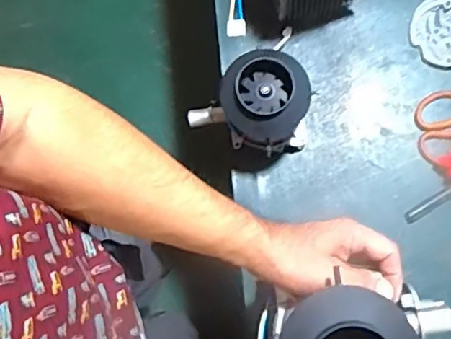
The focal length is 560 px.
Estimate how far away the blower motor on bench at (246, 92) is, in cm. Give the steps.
Opposite edges: (288, 26), (288, 153)
True size: about 16.1 cm
Apparent size = 153 - 26 = 127 px
Distance = focal length * true size / apparent size = 560 * 16.1 / 127 = 71.0 cm
